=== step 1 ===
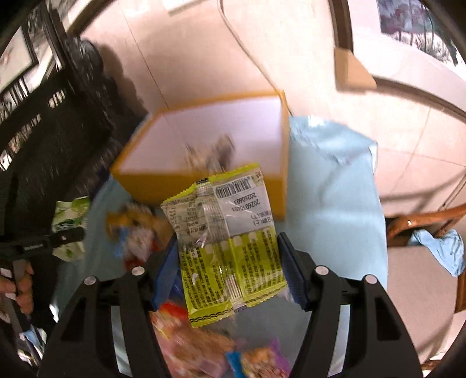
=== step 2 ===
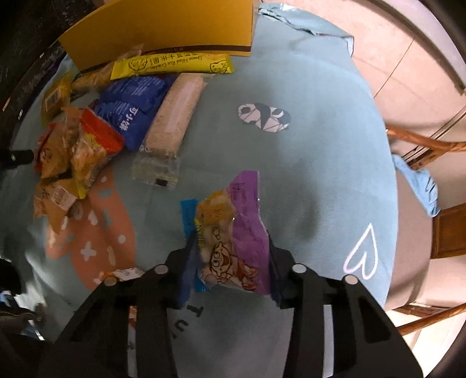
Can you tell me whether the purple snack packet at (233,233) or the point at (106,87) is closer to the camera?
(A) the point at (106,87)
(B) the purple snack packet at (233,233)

(B)

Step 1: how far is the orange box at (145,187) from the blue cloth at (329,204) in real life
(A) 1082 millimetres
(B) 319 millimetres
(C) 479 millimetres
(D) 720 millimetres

(B)

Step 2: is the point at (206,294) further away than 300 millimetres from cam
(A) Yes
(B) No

(B)

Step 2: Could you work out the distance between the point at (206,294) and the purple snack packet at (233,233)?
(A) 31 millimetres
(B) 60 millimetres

(B)

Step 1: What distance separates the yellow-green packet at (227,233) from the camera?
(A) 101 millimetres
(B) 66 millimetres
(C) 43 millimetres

(A)

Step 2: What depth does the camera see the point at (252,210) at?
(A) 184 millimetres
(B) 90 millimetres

(B)

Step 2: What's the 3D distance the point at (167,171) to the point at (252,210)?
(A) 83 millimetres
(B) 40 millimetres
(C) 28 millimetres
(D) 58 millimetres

(A)

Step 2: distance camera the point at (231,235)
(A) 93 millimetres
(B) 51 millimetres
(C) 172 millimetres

(A)

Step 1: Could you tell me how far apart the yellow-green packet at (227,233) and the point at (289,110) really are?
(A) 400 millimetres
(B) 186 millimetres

(A)

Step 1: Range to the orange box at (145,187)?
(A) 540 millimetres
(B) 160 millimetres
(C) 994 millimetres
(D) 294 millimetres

(D)

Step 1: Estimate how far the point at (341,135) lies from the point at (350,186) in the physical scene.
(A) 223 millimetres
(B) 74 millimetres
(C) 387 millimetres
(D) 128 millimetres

(D)

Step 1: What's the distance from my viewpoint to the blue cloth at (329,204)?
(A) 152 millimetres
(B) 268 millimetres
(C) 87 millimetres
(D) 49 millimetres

(B)

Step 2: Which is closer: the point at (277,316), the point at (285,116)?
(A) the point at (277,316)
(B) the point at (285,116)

(A)

